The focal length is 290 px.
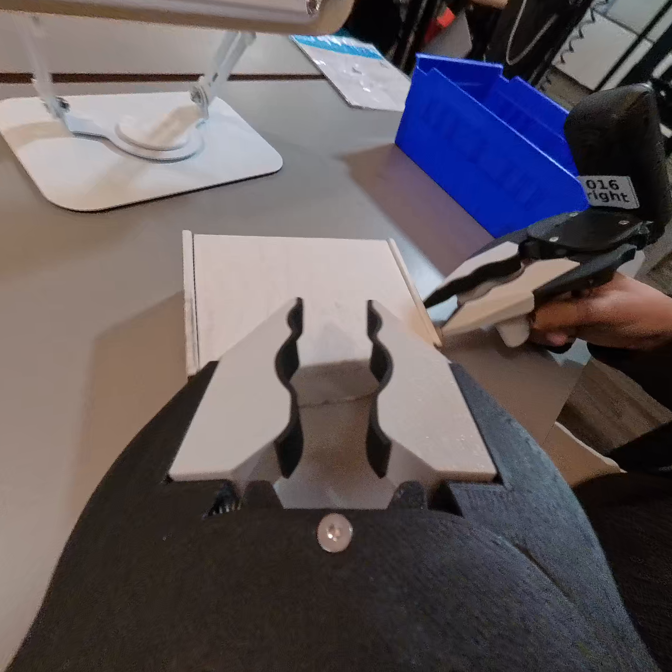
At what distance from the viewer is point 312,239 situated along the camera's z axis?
0.215 m

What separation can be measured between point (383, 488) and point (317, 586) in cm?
16.4

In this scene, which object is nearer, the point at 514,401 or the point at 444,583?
the point at 444,583

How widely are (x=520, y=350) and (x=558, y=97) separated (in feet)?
17.115

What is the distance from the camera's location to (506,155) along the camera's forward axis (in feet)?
1.085

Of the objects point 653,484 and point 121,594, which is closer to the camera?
point 121,594

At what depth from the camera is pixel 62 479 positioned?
0.154 meters

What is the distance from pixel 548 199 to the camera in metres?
0.318

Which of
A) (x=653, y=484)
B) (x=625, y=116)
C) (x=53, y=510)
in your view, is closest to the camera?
(x=53, y=510)

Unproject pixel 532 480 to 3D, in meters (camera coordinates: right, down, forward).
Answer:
(0.042, 0.030, 0.062)

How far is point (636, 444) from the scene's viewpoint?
1.348 ft

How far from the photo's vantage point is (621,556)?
221 mm

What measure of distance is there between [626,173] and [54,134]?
463mm

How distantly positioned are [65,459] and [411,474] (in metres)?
0.188

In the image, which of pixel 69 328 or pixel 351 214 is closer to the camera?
pixel 69 328

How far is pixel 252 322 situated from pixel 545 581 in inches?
6.01

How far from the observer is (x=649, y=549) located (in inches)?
8.59

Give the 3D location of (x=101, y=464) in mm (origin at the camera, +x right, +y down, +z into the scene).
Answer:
(-127, 69, 162)

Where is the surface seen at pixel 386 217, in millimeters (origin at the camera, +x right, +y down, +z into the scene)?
(61, -143, 348)

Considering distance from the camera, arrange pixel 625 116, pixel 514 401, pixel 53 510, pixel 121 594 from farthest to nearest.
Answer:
pixel 514 401 → pixel 625 116 → pixel 53 510 → pixel 121 594

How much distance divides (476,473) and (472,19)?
3755 millimetres

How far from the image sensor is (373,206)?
1.151 feet

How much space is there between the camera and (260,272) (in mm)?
187
